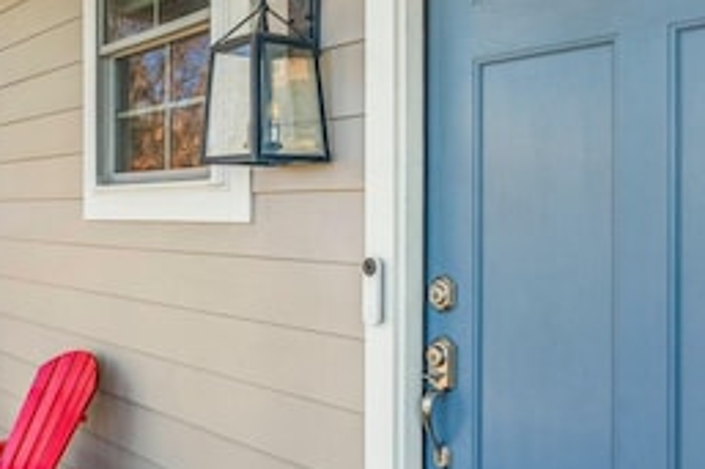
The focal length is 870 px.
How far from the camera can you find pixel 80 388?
110 inches

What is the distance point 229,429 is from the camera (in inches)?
94.2

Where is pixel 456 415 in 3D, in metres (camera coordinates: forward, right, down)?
(1.85, 0.22, 0.38)

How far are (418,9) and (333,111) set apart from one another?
0.31 metres

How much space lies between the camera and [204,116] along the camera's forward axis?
236 cm

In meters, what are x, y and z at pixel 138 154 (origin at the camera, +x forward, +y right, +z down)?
(2.89, -0.73, -0.27)

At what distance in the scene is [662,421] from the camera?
5.01 feet

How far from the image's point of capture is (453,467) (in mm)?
1861

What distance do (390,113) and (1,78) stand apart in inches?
97.0

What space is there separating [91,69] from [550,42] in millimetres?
1876

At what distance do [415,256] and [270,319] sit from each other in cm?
54

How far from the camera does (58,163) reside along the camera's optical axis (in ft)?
10.6

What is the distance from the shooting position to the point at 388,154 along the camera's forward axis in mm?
1878

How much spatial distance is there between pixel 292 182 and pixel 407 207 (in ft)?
1.31

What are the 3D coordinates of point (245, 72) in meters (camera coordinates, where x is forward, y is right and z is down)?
(2.03, -0.26, -0.38)

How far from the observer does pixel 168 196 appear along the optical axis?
8.55 feet

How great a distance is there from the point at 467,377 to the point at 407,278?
24cm

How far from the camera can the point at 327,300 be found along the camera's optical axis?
2070 mm
